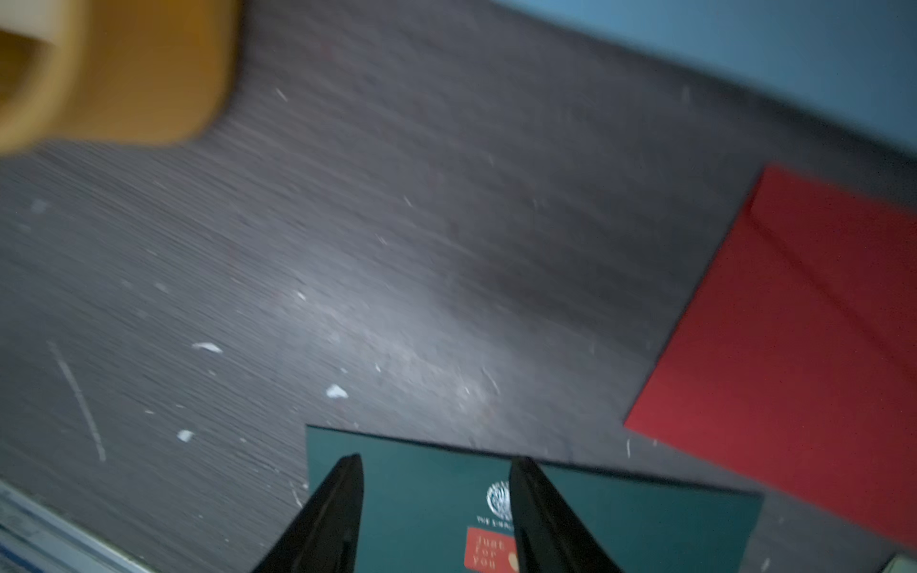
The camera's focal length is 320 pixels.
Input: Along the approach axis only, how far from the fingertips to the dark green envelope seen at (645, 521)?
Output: 2.7cm
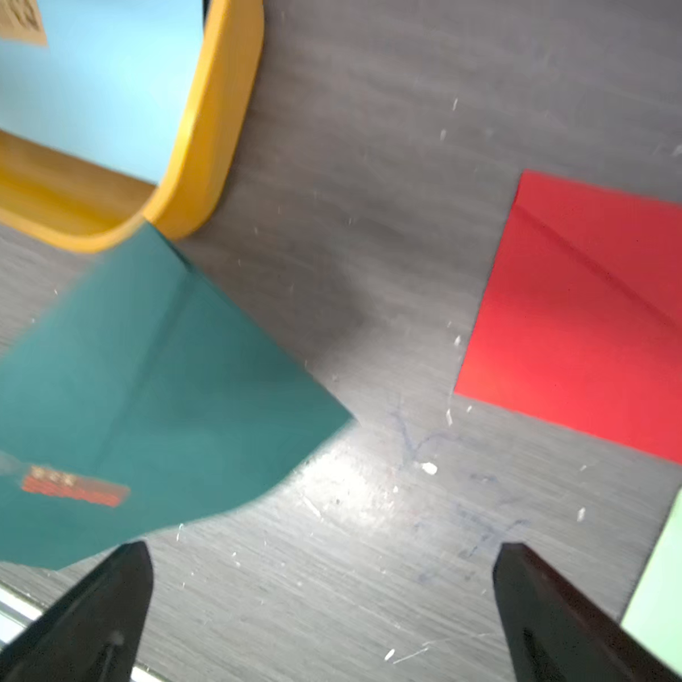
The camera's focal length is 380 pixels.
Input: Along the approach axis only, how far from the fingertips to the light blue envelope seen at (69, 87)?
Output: 16.2cm
